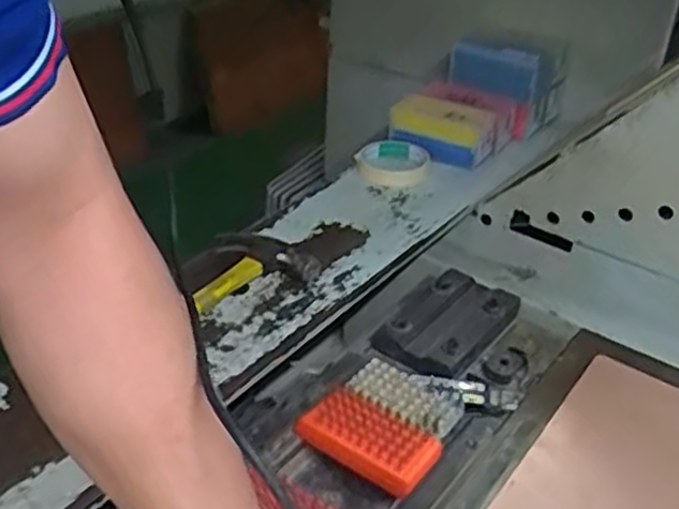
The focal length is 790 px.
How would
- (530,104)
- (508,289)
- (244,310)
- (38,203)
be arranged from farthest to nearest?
(530,104) > (508,289) > (244,310) > (38,203)

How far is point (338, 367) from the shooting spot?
0.75m

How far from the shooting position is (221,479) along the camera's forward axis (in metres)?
0.39

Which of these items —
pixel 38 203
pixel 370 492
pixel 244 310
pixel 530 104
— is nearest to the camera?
pixel 38 203

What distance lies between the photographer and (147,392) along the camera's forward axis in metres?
0.37

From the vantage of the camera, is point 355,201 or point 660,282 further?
point 355,201

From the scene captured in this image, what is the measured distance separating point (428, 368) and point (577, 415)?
40.7 centimetres

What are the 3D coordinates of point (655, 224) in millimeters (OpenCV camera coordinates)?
(322, -31, 799)

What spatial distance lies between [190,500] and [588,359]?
0.52m

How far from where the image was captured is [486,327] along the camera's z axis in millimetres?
811

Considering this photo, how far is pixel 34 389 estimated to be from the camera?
38.5 centimetres

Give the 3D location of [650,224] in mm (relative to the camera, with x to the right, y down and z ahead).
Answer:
(318, -31, 802)

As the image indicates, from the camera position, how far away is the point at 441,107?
101.2cm

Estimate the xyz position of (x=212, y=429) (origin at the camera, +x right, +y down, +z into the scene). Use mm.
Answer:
(-62, 86, 388)

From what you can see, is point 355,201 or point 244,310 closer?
point 244,310

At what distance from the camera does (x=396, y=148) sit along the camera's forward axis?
1019 mm

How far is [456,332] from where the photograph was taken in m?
0.80

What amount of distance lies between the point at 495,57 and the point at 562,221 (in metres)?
0.32

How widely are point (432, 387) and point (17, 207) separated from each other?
1.501 ft

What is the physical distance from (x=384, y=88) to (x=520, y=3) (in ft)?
0.85

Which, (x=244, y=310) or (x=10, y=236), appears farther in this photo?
(x=244, y=310)

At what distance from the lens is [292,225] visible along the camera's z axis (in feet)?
2.86

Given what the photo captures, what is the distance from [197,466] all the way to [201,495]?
0.01m
